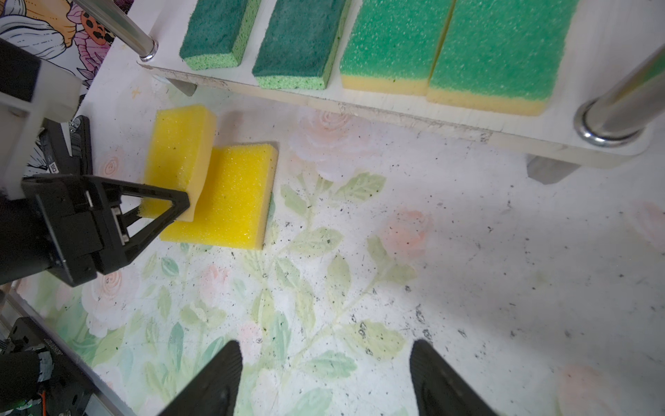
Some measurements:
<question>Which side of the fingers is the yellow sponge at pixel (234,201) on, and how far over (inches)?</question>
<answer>4.0 left</answer>
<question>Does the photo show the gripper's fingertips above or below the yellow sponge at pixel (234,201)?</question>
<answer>below</answer>
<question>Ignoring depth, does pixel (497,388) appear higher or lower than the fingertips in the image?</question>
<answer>lower</answer>
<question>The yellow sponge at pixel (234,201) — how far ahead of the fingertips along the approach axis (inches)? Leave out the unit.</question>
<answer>7.3</answer>
